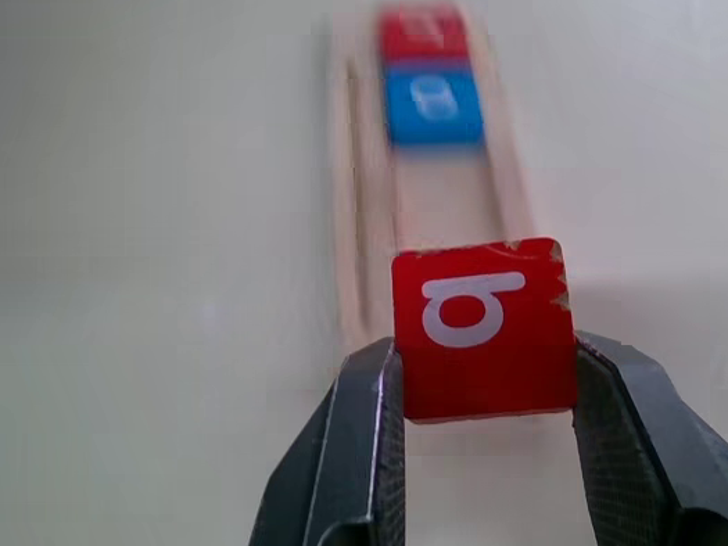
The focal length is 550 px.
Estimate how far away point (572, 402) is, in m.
0.094
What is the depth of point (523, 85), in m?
0.180
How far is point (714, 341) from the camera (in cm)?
14.4
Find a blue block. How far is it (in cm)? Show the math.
Location: (433, 108)
Endpoints: (387, 106), (479, 106)
Size in pixels = 479 - 387 = 92 px
Actual size ≈ 2.9 cm
Depth = focal length * actual size / size in pixels = 550 * 2.9 / 92 = 17.3 cm
